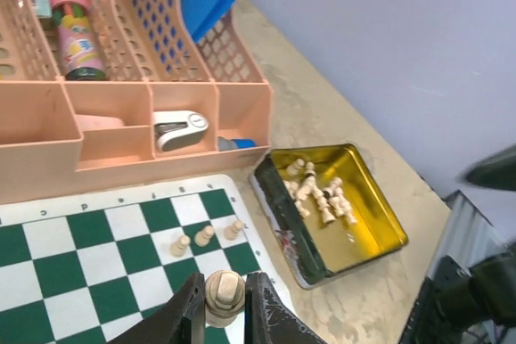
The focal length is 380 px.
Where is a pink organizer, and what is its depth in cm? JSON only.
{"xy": [20, 170], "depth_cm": 31.0}
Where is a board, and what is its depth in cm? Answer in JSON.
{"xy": [47, 267], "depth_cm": 33.4}
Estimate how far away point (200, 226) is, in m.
0.432
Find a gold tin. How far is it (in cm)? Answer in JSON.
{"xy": [283, 241], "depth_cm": 46.9}
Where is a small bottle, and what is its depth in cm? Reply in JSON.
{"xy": [78, 49], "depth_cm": 40.5}
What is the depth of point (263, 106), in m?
0.489
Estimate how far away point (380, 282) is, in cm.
53.7
